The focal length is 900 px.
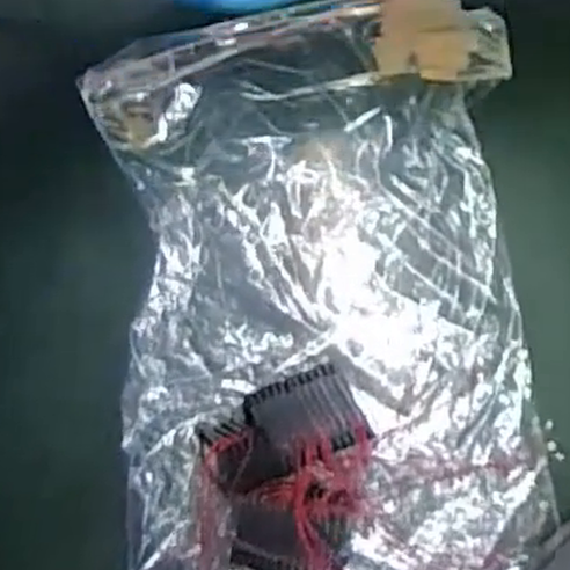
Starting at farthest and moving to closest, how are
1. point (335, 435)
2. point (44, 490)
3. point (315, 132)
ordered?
point (44, 490), point (315, 132), point (335, 435)

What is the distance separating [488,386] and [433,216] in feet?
0.268

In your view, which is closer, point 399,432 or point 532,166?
point 399,432

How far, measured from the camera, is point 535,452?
40.1 centimetres

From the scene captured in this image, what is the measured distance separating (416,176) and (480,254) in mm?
47

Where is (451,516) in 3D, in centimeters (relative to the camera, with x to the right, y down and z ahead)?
(7.3, 10.1, 40.4)

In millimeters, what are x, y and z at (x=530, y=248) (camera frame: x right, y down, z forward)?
(122, -18, 450)

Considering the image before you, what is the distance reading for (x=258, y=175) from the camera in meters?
0.422

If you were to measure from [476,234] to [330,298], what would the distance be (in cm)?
7.4

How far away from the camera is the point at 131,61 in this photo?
0.445 metres

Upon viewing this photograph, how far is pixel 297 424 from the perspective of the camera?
1.292ft

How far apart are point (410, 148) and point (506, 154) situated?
0.189 feet

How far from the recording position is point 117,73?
0.444 metres

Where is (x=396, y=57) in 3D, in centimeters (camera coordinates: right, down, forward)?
(5.5, -11.2, 43.8)

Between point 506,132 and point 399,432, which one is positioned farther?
point 506,132

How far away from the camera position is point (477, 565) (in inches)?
15.69

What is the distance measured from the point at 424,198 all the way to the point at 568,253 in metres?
0.079

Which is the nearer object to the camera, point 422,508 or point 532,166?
point 422,508

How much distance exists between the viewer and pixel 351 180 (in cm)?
42.6

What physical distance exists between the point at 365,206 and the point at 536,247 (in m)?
0.092

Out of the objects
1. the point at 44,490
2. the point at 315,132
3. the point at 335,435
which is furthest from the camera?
the point at 44,490

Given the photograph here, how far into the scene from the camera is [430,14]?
0.440 metres

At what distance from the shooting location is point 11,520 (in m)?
0.474
